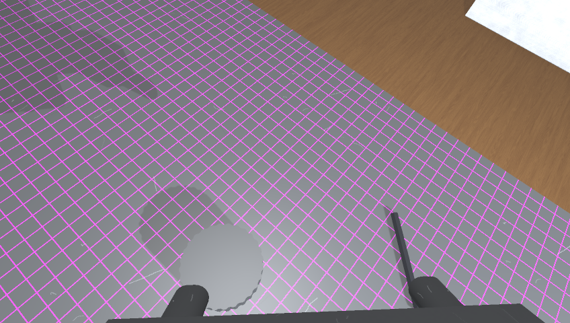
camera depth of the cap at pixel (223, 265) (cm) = 20
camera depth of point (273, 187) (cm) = 27
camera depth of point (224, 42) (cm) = 35
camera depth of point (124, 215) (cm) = 24
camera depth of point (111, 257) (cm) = 23
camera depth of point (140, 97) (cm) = 30
